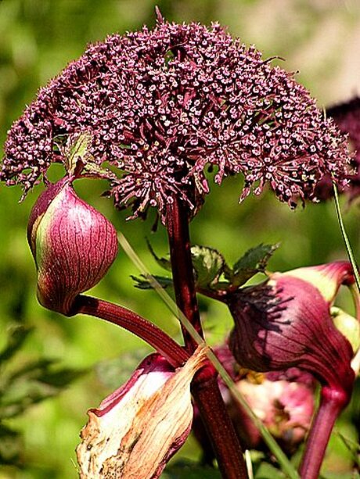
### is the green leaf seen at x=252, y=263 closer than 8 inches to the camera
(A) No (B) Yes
(A)

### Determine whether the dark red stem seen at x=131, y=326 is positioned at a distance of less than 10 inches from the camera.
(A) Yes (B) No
(B)

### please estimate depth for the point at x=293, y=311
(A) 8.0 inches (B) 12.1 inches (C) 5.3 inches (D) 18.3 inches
(D)

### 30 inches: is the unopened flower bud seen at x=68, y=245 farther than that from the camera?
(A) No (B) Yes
(A)

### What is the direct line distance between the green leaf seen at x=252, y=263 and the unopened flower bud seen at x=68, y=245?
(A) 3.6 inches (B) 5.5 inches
(A)

